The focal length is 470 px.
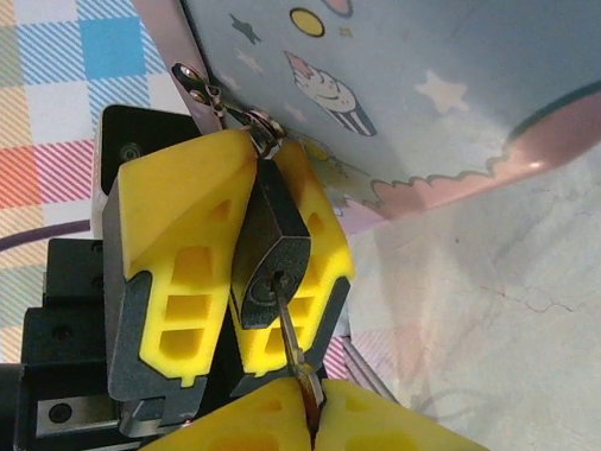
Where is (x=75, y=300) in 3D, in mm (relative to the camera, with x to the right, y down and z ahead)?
(-72, 24, 149)

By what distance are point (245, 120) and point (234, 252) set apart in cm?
3.5

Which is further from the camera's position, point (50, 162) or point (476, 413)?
point (50, 162)

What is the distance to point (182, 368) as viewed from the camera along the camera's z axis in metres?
0.12

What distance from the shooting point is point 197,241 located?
0.340ft

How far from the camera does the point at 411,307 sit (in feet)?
1.29

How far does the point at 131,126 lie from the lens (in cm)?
18.8

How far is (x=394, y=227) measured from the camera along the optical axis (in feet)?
1.34

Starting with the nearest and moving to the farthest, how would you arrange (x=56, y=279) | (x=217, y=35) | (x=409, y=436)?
(x=409, y=436) < (x=217, y=35) < (x=56, y=279)

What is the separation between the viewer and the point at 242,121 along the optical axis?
0.408 ft

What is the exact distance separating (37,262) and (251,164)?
2.295ft

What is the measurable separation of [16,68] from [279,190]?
2.420ft

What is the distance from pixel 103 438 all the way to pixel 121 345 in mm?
49

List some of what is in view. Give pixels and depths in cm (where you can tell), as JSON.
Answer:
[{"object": "key", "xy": [295, 344]}, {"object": "metal hasp", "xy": [198, 83], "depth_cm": 11.9}, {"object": "padlock", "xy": [270, 255], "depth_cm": 9.9}]

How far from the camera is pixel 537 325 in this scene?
0.22 meters

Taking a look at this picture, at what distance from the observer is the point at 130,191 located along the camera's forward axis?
0.11 meters

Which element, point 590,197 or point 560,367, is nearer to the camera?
point 590,197

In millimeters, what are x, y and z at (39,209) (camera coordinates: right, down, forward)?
(-384, -24, 685)
